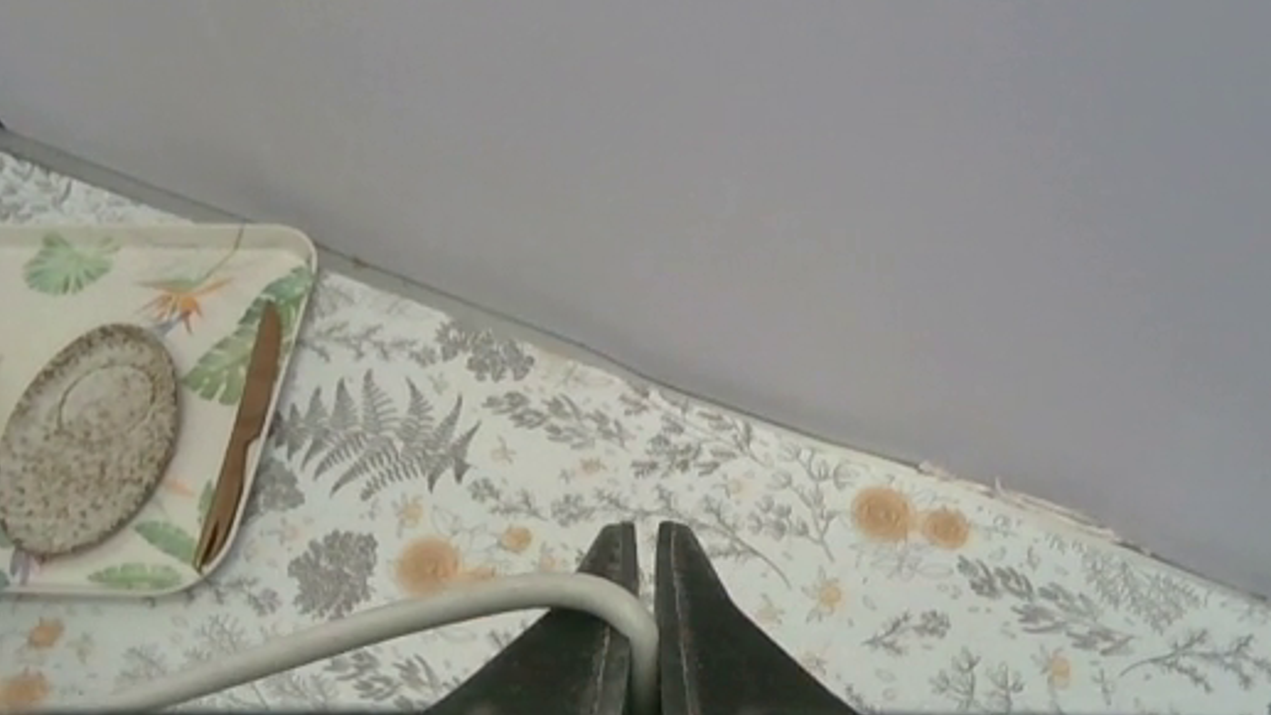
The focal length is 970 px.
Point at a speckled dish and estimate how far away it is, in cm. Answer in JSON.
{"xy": [94, 423], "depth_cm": 66.3}
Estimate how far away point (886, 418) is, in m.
0.628
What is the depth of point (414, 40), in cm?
55.3
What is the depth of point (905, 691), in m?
0.562
